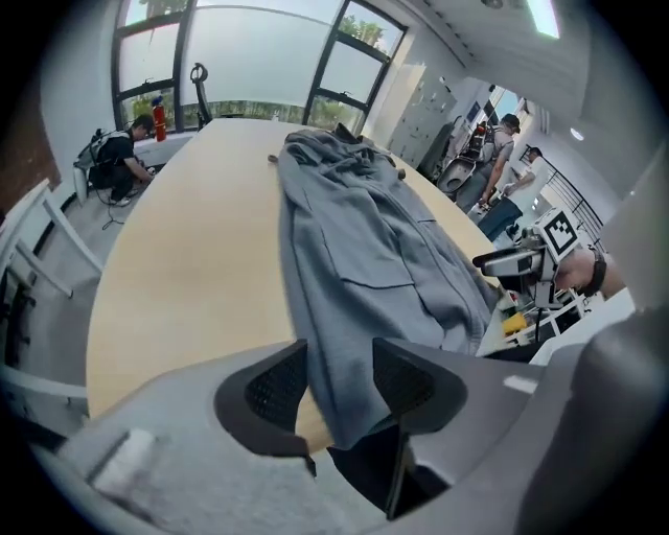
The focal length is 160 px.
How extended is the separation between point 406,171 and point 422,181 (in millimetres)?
97

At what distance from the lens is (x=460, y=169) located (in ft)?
3.83

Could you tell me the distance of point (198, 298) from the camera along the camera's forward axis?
111 mm

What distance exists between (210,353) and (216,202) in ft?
0.61

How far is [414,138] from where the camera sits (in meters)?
1.72

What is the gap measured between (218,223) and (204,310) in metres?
0.11

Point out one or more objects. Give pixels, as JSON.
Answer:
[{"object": "cloth", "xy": [366, 252]}]

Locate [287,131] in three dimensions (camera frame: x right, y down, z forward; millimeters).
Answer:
(-191, -527, 498)

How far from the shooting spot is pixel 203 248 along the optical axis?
13.5 cm

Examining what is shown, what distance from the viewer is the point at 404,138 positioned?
1689 millimetres

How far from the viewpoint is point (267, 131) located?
0.44 m

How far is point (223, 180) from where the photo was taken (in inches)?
8.10

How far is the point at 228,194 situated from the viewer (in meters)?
0.19

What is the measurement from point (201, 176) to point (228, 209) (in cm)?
11.6

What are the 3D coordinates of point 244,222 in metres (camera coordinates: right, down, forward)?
(-0.114, -0.052, 0.175)
